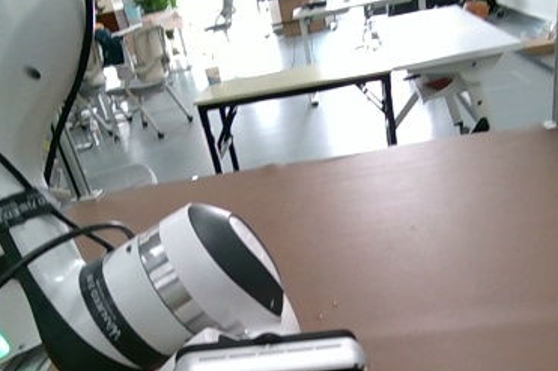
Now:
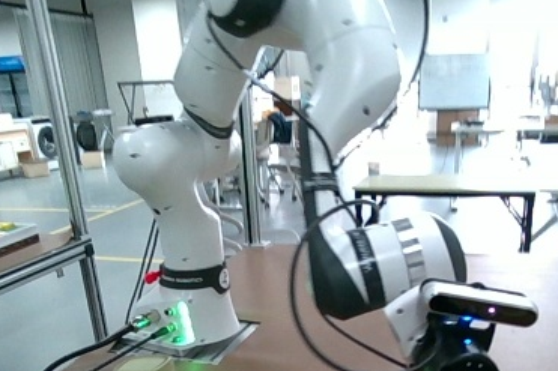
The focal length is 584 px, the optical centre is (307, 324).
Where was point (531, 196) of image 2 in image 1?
[387, 76]
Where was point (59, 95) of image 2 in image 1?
out of view
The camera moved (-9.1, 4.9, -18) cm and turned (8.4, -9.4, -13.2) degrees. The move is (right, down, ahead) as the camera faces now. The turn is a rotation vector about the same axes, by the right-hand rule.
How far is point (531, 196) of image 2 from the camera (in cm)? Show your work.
Match in image 1: (387, 76)
Lens distortion: small
Corrected for the turn = (387, 76) rotated by (-8.4, 9.4, 13.2) degrees = (526, 198)
Disparity in x = 526 - 531 = -5 px, too small to triangulate
Depth ≈ 242.5 cm
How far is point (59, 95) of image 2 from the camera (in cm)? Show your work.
Match in image 1: out of view, so can't triangulate
Depth ≈ 177.9 cm
